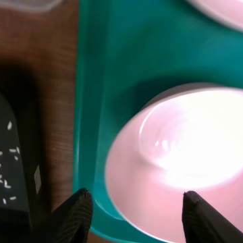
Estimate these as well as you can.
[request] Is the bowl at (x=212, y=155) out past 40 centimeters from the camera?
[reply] No.
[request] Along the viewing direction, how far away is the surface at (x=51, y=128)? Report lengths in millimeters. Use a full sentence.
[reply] In camera coordinates, the surface at (x=51, y=128) has a depth of 183 millimeters.
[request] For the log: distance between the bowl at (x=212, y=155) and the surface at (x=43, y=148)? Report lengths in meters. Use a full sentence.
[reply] The segment joining the bowl at (x=212, y=155) and the surface at (x=43, y=148) has a length of 0.14 meters.
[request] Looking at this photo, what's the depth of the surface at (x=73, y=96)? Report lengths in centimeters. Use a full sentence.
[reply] Along the camera's viewing axis, the surface at (x=73, y=96) is 17 centimeters out.
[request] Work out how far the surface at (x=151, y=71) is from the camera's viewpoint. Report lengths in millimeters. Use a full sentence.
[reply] The range from the camera to the surface at (x=151, y=71) is 147 millimeters.
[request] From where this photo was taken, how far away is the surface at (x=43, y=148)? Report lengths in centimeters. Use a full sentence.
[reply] From the viewpoint of this photo, the surface at (x=43, y=148) is 19 centimeters away.
